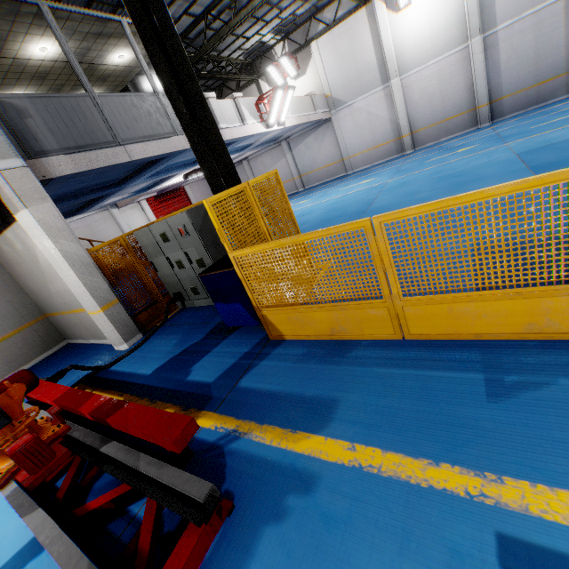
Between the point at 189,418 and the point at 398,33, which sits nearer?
the point at 189,418

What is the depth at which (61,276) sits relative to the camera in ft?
19.4

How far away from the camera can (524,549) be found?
1535mm

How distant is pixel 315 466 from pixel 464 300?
2057mm

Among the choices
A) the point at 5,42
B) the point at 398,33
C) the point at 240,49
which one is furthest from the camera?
the point at 240,49

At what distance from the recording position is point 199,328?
5.89m

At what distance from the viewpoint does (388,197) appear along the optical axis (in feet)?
31.5

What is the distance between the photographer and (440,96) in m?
15.9

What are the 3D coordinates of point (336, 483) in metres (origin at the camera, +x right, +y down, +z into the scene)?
(0.40, 1.54, 2.20)

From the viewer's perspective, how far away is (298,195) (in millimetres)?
20594

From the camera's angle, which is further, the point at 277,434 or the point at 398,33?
the point at 398,33

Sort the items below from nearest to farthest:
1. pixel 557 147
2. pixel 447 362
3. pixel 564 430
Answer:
1. pixel 564 430
2. pixel 447 362
3. pixel 557 147

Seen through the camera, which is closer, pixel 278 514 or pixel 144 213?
pixel 278 514

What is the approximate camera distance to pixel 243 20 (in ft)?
38.6

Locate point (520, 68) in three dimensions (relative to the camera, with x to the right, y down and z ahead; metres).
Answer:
(11.65, -10.69, 14.05)

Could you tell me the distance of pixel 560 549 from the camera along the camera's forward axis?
1487mm

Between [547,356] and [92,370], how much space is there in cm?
687

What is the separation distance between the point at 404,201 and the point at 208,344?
6953 millimetres

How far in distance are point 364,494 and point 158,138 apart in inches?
365

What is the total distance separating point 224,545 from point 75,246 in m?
5.97

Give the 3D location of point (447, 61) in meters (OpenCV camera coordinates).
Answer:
(8.66, -11.82, 15.10)

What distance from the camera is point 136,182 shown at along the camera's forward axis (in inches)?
440

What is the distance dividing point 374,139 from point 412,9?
6131mm
